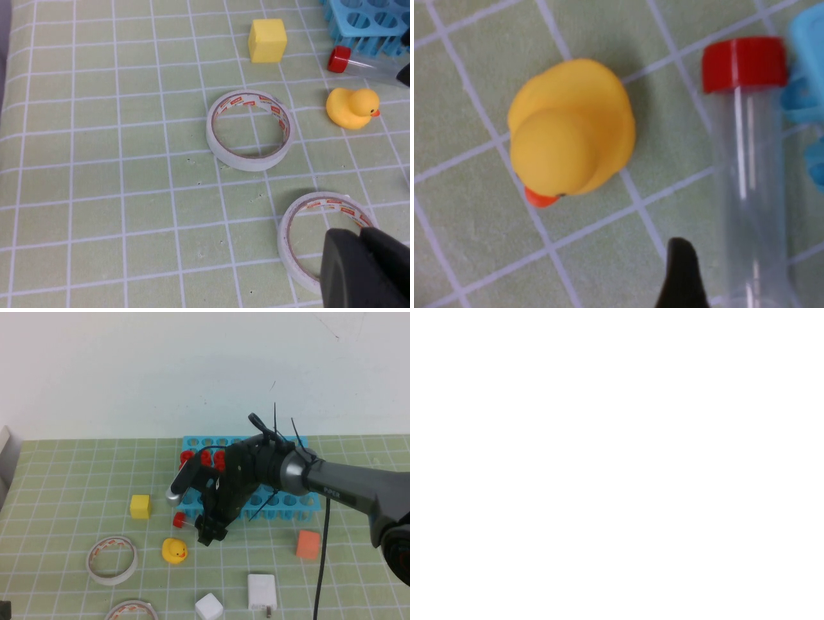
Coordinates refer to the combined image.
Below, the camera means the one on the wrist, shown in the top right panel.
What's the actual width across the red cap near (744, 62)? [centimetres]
I'd estimate 1.9 cm.
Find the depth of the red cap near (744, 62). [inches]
Around 5.5 in.
